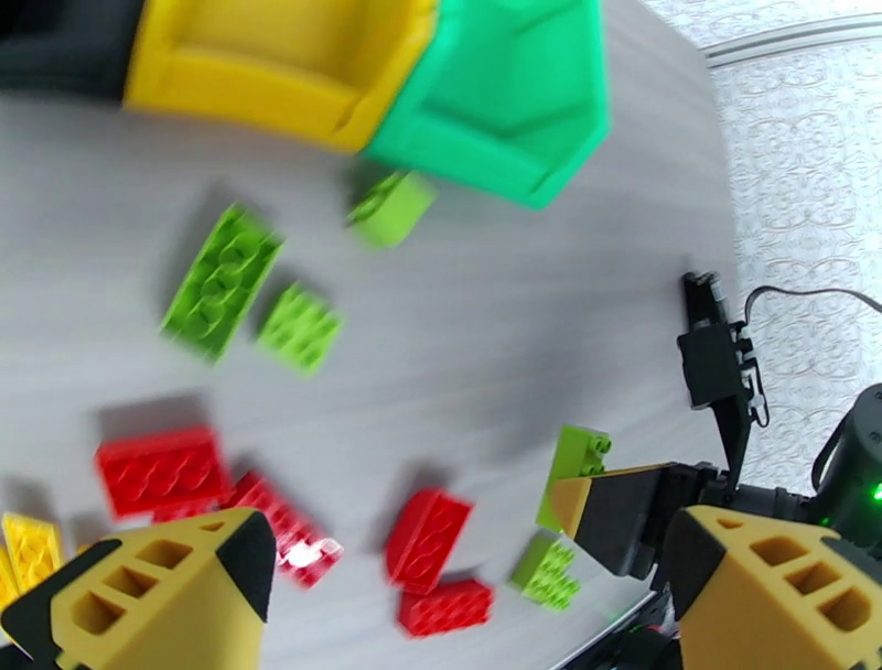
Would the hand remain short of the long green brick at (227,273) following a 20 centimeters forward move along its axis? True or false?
False.
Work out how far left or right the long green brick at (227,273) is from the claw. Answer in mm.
Left 100 millimeters.
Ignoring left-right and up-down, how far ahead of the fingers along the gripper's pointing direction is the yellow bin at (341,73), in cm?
20.3 centimeters.
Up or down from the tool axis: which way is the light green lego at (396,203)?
Up.
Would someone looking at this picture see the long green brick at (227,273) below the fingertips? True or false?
False.
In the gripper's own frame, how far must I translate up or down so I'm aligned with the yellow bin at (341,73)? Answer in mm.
Up 107 millimeters.
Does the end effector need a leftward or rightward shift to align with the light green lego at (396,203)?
Left.
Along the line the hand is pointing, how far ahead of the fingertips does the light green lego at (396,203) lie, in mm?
162 millimeters.
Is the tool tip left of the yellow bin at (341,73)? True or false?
False.
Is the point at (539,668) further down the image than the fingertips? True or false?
True.
